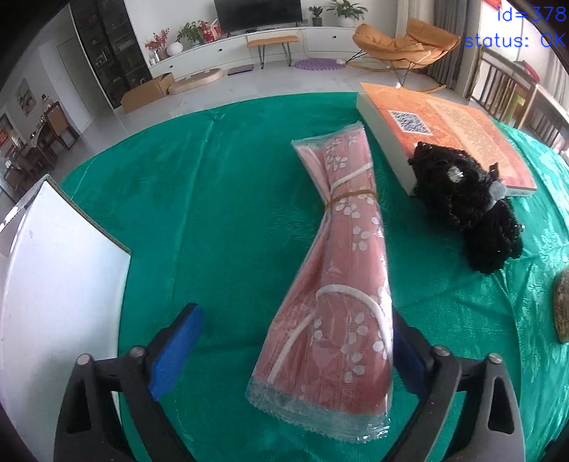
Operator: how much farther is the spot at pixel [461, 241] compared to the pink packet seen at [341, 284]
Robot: 3.4 centimetres.
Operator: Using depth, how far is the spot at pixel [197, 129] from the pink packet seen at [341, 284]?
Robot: 22.9 centimetres.
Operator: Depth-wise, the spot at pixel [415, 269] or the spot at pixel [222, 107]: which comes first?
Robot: The spot at pixel [415, 269].
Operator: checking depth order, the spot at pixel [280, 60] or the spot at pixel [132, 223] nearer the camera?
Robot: The spot at pixel [132, 223].
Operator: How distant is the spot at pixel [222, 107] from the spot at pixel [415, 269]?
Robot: 27.0 centimetres.
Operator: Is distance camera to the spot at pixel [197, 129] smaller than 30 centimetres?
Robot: Yes.
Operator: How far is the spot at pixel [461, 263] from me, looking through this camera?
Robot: 11.2 centimetres.
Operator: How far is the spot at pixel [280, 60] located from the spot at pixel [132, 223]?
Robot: 243.8 centimetres.
